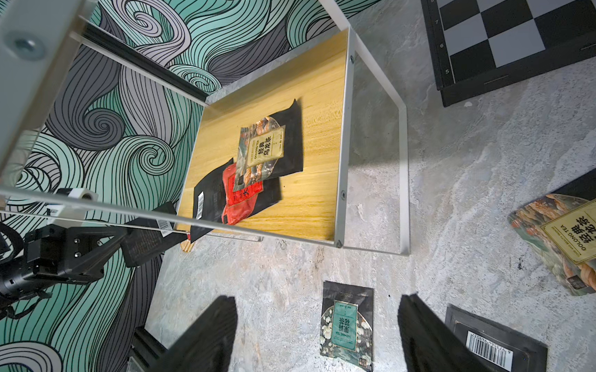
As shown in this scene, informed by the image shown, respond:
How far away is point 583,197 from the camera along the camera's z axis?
0.195m

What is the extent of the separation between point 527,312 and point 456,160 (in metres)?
0.154

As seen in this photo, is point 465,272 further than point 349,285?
No

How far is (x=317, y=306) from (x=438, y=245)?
0.191 metres

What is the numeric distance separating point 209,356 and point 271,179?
0.539ft

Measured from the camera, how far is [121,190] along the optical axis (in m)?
0.718

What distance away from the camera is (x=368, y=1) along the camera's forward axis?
437 millimetres

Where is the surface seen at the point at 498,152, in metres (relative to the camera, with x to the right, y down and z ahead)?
(0.225, -0.035, 0.245)

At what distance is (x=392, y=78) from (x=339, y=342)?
37.0 centimetres

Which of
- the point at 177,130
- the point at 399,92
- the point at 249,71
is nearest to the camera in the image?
the point at 399,92

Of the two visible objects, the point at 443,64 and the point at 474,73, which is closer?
the point at 474,73

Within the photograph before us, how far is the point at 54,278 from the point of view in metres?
0.371

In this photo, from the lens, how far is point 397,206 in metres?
0.307

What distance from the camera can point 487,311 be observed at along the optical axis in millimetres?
228

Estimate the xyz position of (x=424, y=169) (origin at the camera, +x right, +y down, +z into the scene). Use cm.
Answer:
(16.7, -2.1, 29.3)

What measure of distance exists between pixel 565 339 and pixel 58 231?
62.5 cm

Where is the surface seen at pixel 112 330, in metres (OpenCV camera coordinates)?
(-0.503, 0.366, 0.689)

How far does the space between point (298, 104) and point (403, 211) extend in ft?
0.614

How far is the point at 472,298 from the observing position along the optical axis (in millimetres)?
238

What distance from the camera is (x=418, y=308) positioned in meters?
0.085

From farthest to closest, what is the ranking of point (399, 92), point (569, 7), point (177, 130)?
point (177, 130)
point (399, 92)
point (569, 7)

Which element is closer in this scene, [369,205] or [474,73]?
[474,73]

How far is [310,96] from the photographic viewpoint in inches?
9.04
